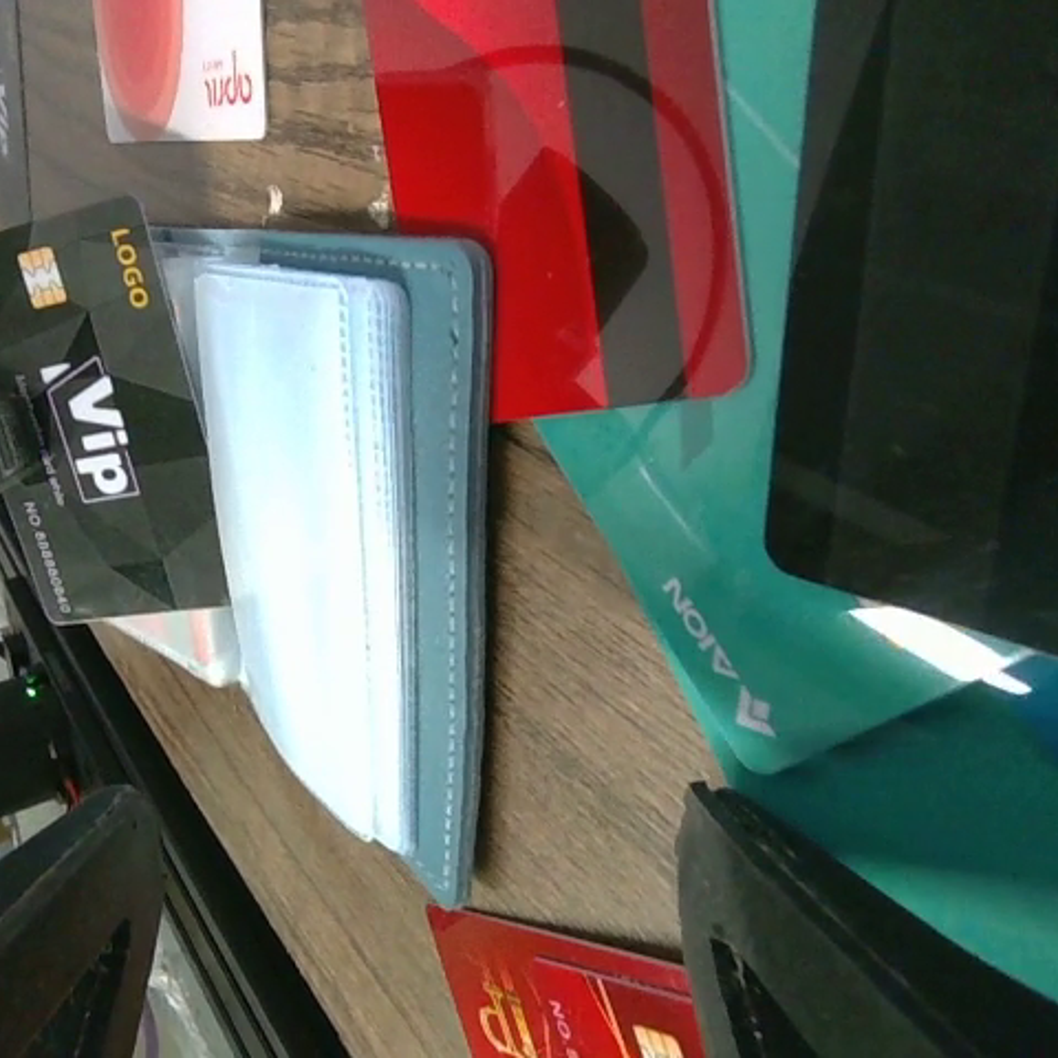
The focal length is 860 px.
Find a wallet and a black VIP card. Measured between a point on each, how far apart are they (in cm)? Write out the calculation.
Wallet: at (333, 347), depth ≈ 12.3 cm
Black VIP card: at (54, 309), depth ≈ 17.5 cm
Gap across the image ≈ 6.4 cm
Depth gap = 17.5 − 12.3 = 5.2 cm
Straight-line distance = √(gap across the image² + depth gap²) = √(6.4² + 5.2²) = 8.2 cm
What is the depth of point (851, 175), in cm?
6.7
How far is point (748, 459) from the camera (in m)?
0.08
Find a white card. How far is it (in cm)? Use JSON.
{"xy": [181, 60], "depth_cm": 16.7}
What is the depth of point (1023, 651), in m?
0.06
